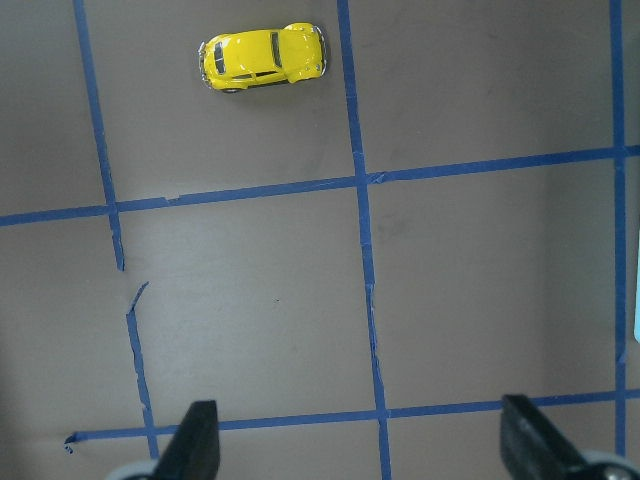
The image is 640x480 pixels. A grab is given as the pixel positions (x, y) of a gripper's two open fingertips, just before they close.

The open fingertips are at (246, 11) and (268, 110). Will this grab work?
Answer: Yes

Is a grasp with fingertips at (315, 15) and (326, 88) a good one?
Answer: No

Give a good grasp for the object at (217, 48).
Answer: [[257, 24], [267, 96]]

